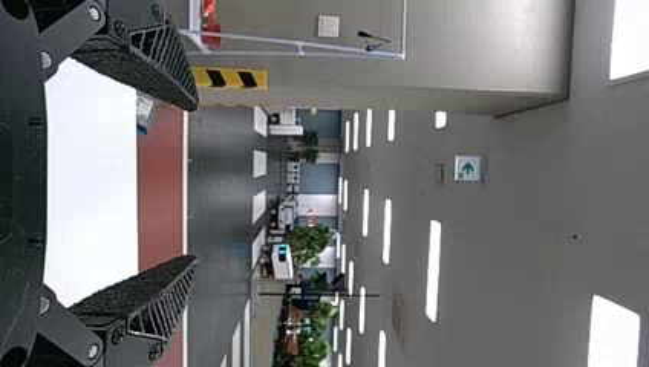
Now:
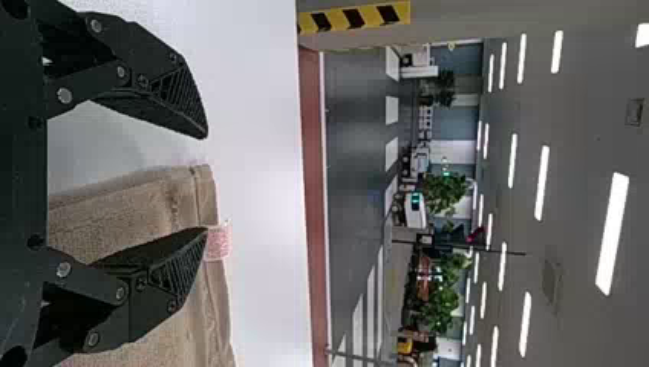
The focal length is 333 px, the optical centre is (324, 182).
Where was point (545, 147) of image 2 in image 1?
[388, 201]
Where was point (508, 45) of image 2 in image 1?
[359, 115]
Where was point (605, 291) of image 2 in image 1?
[433, 319]
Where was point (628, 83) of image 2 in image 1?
[434, 152]
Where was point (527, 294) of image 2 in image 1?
[381, 333]
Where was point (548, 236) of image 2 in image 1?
[394, 277]
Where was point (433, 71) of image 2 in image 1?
[299, 130]
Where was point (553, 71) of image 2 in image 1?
[389, 139]
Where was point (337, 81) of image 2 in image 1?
[203, 133]
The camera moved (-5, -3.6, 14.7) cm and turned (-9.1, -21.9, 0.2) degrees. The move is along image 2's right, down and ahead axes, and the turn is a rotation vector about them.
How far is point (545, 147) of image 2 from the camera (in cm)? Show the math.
In image 1: (388, 201)
Lens distortion: small
Corrected for the turn = (388, 201) rotated by (9.1, 21.9, -0.2) degrees = (539, 145)
Shift in x = 539 - 545 = -6 px, too small to triangulate
Depth by eye ≈ 536.5 cm
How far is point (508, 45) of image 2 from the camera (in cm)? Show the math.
In image 1: (359, 115)
Lens distortion: small
Corrected for the turn = (359, 115) rotated by (9.1, 21.9, -0.2) degrees = (506, 44)
Shift in x = 506 - 508 = -2 px, too small to triangulate
Depth by eye ≈ 854.3 cm
